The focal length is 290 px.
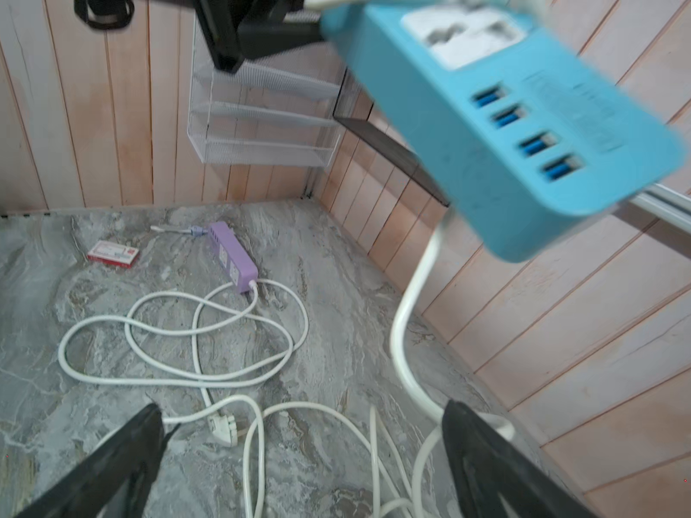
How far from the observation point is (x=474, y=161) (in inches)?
4.09

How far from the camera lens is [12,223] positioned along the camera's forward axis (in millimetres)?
432

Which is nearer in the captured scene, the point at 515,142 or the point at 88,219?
the point at 515,142

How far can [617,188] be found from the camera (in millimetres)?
91

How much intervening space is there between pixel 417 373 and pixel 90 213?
2.293 feet

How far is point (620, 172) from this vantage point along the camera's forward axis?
0.093 m

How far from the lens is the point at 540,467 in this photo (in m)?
0.526

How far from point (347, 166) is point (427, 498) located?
703mm

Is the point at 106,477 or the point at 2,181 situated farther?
the point at 2,181

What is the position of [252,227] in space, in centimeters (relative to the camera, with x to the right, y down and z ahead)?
(-23.0, -7.2, 68.0)

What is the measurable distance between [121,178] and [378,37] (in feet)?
2.312

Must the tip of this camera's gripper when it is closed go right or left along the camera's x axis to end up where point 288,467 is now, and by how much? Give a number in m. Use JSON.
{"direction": "left", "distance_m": 0.062}

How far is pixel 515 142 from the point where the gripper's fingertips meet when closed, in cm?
10.5

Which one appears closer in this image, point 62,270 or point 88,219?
point 62,270

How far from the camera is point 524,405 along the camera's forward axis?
1.943 feet

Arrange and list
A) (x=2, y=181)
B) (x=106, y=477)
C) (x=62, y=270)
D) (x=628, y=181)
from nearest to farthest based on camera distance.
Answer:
(x=106, y=477) < (x=628, y=181) < (x=62, y=270) < (x=2, y=181)

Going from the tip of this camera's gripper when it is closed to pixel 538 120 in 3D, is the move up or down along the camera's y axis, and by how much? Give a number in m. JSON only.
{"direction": "up", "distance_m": 0.090}

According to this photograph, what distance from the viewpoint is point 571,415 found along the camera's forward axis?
1.789 ft

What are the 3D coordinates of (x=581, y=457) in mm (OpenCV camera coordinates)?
(384, 306, 541)

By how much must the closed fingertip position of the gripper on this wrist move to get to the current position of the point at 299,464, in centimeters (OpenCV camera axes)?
(-4.9, 19.8, 27.7)

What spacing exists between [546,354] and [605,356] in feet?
0.246

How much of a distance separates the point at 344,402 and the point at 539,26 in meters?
0.455

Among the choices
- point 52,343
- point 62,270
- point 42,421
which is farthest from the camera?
point 62,270

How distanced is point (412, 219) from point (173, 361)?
565 mm

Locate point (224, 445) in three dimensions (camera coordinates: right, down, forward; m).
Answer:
(-0.148, 0.211, 0.337)

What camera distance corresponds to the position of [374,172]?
0.773 meters

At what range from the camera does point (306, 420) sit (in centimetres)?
41.6
